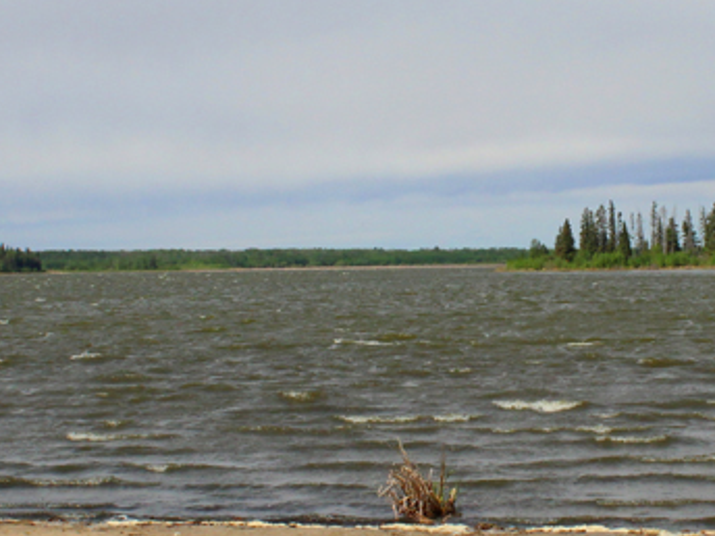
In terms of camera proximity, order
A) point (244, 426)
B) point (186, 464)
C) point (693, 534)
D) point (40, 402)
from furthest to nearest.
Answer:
point (40, 402) → point (244, 426) → point (186, 464) → point (693, 534)

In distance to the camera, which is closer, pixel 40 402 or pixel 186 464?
pixel 186 464

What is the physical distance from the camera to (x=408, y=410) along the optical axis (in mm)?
32921

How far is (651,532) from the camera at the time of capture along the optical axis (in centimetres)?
1779

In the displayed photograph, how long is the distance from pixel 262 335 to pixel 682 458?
137 feet

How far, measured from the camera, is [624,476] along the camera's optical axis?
892 inches

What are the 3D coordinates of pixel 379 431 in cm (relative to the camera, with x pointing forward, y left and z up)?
(2941, -54, -392)

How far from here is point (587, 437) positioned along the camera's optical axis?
2712 cm

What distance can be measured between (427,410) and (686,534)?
51.2 feet

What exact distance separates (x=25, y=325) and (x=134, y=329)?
33.0 feet

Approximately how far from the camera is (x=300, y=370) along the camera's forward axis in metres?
44.2

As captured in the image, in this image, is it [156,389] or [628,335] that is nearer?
[156,389]

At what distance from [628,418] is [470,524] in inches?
461

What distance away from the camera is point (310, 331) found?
2648 inches

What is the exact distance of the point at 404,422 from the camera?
30.5 m

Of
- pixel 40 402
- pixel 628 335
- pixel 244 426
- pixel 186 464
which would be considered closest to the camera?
pixel 186 464

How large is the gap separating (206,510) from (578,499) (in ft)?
21.0

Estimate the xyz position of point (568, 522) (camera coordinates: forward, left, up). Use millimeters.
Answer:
(19060, -3330, -4051)

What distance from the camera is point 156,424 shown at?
104 ft

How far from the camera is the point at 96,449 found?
28309 millimetres

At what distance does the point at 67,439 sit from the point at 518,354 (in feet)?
76.2

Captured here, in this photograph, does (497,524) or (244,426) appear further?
(244,426)

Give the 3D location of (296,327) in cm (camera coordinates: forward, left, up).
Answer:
(7190, 345, -347)
